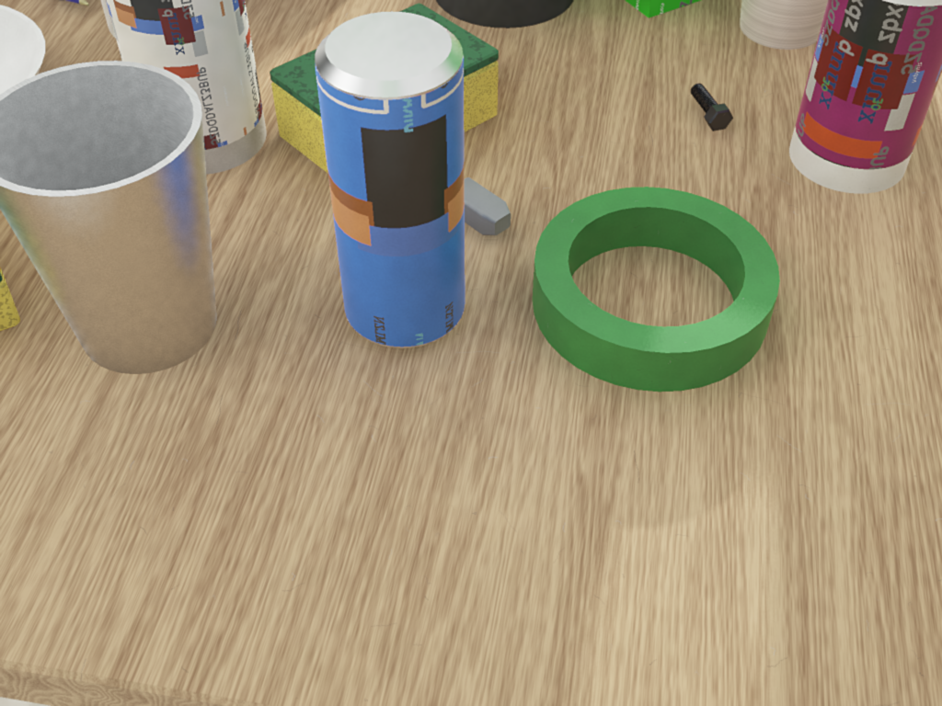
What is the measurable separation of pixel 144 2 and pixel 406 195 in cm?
17.2

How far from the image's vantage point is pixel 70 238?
39.1 cm

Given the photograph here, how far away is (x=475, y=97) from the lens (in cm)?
56.3

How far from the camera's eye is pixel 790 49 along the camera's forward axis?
63.0cm

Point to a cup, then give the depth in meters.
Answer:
[125, 230], 0.393 meters

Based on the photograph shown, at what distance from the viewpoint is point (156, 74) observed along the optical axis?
0.43 m

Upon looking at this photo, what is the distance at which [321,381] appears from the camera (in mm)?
458

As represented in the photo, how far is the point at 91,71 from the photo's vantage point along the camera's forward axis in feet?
1.41

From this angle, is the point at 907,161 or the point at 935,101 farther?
the point at 935,101

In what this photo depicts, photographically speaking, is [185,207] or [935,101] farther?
[935,101]

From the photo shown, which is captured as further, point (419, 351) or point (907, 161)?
point (907, 161)

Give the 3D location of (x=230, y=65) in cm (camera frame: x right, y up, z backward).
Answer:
(-11.4, 13.7, -51.9)

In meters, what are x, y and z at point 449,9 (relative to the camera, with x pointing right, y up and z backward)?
(-0.013, 0.206, -0.654)

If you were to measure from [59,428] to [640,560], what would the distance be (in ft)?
0.78

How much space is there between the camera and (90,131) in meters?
0.45

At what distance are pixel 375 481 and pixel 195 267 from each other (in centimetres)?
11.2

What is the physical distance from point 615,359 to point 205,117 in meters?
0.24

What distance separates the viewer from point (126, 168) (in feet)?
1.50
